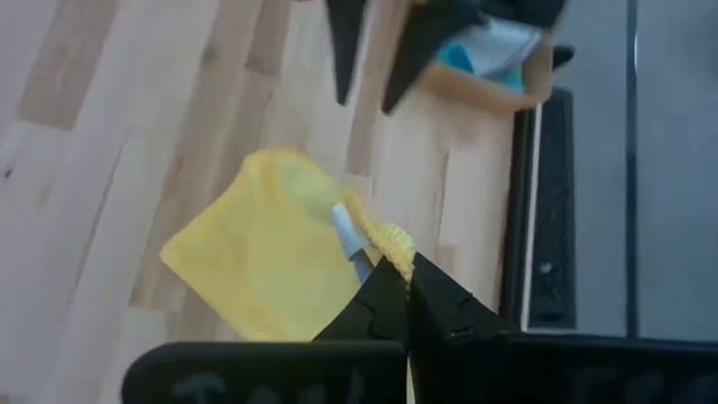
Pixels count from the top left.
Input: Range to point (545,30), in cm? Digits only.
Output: 21.3
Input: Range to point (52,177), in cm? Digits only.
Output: 32.7
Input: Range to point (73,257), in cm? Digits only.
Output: 32.4
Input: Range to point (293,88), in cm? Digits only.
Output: 41.4
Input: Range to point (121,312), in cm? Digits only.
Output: 32.9
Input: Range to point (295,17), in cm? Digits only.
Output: 42.8
